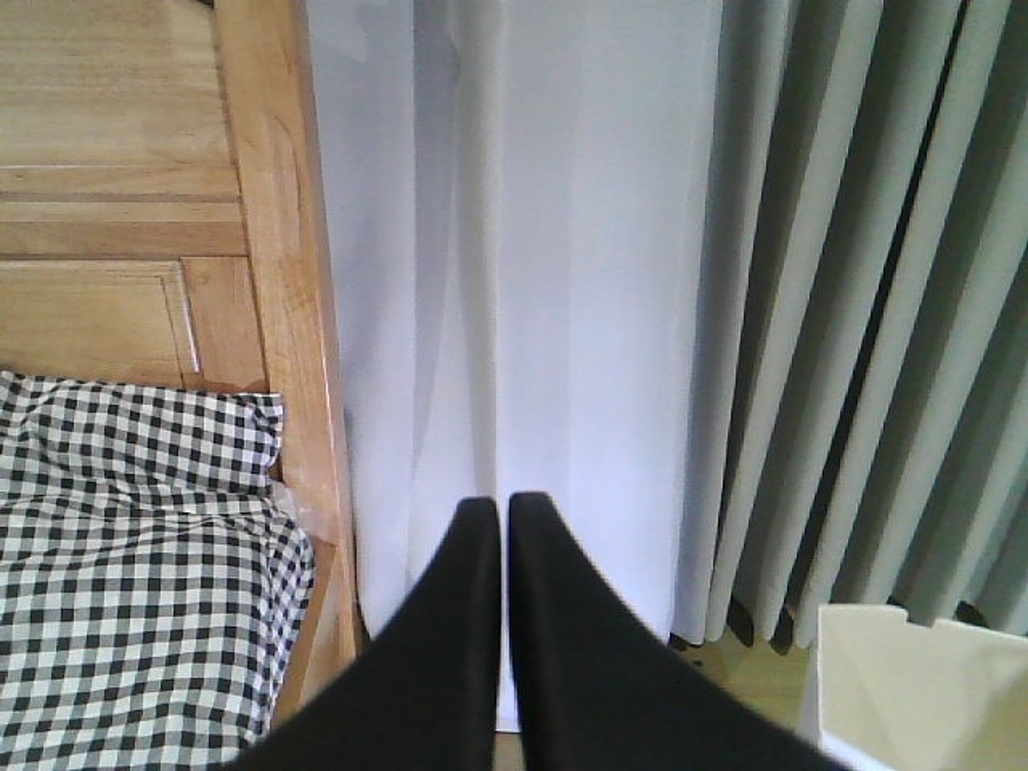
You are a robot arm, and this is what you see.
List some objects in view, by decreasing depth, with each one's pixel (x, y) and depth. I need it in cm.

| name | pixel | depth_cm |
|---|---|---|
| white sheer curtain | [514, 190] | 79.8 |
| white box | [885, 691] | 76.7 |
| wooden bed frame | [163, 214] | 73.5 |
| black white checkered bedding | [155, 590] | 64.3 |

